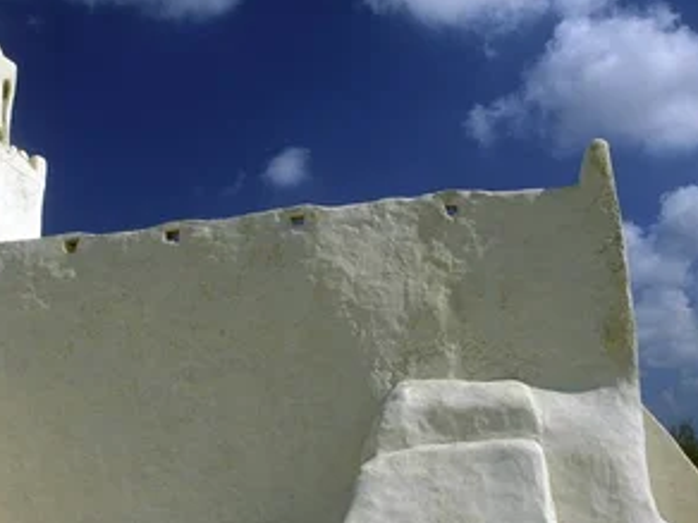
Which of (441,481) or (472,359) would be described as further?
(472,359)

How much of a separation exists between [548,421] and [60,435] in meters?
4.21

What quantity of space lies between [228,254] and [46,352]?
78.4 inches

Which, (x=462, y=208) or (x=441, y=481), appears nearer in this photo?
(x=441, y=481)

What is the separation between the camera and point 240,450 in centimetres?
664

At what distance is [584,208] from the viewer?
6493mm

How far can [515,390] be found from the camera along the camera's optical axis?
6093mm

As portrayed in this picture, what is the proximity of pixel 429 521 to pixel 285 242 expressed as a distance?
275 centimetres

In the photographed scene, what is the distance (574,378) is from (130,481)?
12.4 ft

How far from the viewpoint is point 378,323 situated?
662cm

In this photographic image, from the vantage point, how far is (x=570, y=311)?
6366 millimetres

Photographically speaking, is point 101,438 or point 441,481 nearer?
point 441,481

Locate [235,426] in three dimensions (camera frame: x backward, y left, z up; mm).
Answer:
(-6711, 957, -1391)

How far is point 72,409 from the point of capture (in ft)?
23.4

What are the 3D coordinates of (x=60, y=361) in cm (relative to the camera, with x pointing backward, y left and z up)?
(-726, 266, -93)

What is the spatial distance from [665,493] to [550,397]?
7.62 feet

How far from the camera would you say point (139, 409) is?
6.96m

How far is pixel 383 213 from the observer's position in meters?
6.84

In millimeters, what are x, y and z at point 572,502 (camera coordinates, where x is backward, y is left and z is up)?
(-5656, -1527, -1666)

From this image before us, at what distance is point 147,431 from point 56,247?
2036mm

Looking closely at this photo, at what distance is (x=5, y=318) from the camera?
24.6 ft
